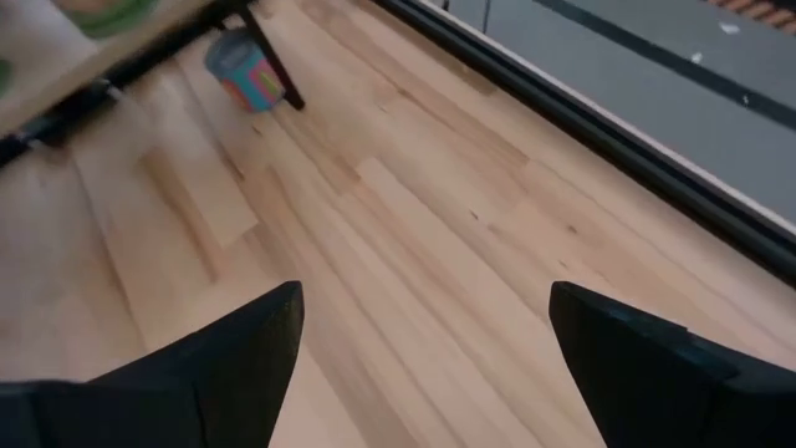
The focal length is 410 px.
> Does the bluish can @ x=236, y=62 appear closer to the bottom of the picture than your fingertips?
no
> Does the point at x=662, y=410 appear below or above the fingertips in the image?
below
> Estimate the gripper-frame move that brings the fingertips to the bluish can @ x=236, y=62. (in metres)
left by 0.165 m / up by 0.068 m / forward by 0.328 m
